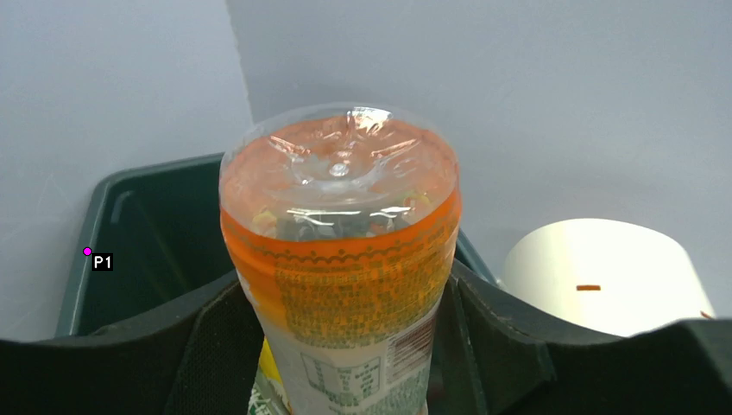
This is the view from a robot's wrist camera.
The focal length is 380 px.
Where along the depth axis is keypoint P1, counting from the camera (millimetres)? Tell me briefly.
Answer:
Keypoint P1 lies at roughly 266 millimeters from the camera.
